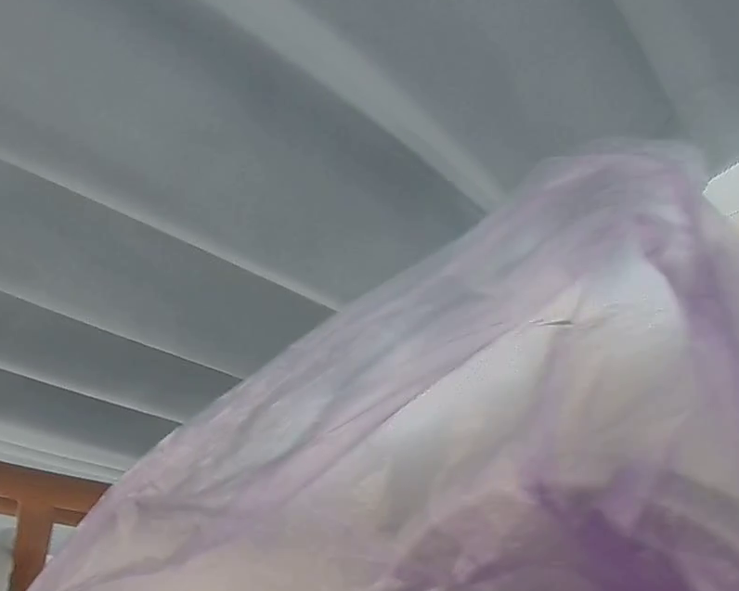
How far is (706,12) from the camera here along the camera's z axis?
247mm

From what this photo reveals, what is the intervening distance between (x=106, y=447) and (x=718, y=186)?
894 millimetres

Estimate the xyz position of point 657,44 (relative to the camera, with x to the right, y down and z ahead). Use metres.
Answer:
(0.173, -0.181, 0.277)

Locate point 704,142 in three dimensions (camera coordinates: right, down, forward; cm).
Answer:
(24.4, -13.6, 31.7)

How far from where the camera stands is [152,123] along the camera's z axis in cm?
33.7

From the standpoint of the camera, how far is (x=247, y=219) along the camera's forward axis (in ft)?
1.235

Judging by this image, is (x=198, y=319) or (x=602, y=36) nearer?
(x=602, y=36)

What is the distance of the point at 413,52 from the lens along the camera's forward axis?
0.244 metres

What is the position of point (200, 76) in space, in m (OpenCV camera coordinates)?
(-0.120, -0.150, 0.339)

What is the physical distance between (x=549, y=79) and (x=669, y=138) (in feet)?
0.390

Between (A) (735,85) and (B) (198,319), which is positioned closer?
(A) (735,85)

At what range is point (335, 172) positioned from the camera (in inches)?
15.34

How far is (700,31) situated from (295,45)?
27.0 centimetres

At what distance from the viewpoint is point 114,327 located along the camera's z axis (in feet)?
1.568

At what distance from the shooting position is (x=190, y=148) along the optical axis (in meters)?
0.350

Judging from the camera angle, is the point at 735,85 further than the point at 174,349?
No

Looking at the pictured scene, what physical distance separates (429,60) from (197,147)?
0.587 ft

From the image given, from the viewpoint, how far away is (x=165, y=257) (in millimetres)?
483

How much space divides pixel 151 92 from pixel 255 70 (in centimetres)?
7.0

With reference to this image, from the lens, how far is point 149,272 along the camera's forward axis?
47.9cm

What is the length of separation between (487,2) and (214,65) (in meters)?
0.187
